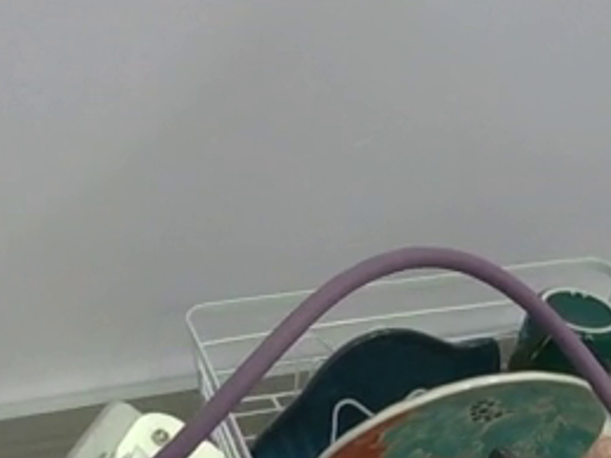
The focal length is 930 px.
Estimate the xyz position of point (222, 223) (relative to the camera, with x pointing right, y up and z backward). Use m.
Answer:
(-0.072, 0.004, -0.800)

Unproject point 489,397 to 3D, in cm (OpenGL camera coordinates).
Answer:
(11.2, -10.3, -56.5)

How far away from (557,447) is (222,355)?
0.322 metres

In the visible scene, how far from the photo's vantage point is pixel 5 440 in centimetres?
75.1

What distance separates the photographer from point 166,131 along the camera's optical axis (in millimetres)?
741

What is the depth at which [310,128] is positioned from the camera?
0.788 metres

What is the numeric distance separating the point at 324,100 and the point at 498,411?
308 millimetres

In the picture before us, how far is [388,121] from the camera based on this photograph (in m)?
0.812

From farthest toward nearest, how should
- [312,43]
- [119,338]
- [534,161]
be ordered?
[534,161]
[119,338]
[312,43]

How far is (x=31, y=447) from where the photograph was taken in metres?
0.749

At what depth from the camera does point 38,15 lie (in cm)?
66.2

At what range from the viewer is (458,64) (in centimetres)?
81.0

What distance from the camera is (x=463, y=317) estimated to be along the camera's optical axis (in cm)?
93.0

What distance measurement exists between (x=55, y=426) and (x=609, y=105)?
58.0 cm

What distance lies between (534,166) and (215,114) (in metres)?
0.321

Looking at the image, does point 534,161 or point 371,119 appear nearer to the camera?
point 371,119

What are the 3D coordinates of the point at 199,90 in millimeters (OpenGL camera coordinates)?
(-83, 106, -735)

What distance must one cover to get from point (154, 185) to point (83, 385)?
0.204m

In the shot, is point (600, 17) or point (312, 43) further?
point (600, 17)

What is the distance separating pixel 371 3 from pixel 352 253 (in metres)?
0.228

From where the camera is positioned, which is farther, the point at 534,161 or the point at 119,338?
the point at 534,161

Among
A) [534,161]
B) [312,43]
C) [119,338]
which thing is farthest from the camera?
[534,161]

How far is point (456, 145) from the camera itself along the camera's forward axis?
0.851 m
